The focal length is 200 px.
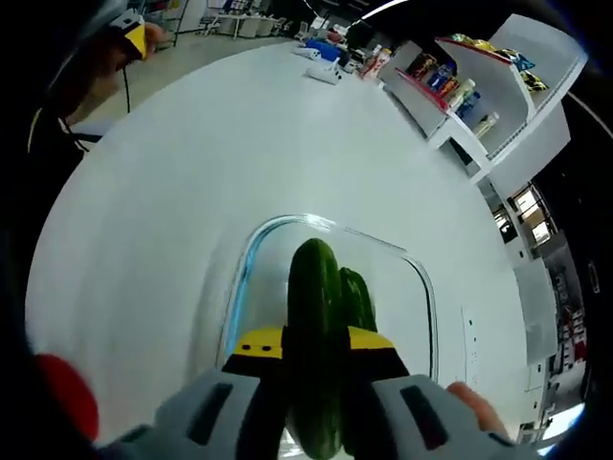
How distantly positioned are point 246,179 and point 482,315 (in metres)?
0.443

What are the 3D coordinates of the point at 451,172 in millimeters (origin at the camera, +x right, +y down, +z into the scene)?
(465, -204, 584)

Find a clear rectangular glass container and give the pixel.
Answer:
(251,259)

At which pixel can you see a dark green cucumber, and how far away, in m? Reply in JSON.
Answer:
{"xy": [312, 297], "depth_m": 0.102}

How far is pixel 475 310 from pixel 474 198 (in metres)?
0.532

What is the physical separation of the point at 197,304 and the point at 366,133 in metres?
0.409

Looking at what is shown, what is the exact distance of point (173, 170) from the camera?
15.7 centimetres

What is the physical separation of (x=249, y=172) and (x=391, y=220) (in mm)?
187

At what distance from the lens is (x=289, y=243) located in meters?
0.177

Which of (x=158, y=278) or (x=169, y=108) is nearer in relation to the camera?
(x=158, y=278)

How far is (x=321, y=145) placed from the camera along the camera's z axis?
279mm

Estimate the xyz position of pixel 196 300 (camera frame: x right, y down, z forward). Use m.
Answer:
(-0.088, 0.050, 0.119)

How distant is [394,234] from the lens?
248mm

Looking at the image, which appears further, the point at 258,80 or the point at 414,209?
the point at 258,80

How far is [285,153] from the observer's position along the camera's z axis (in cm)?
23.6

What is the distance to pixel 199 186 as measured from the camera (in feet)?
0.536

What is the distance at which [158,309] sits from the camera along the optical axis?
10.1cm

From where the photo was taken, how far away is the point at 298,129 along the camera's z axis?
27.8cm

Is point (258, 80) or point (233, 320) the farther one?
point (258, 80)
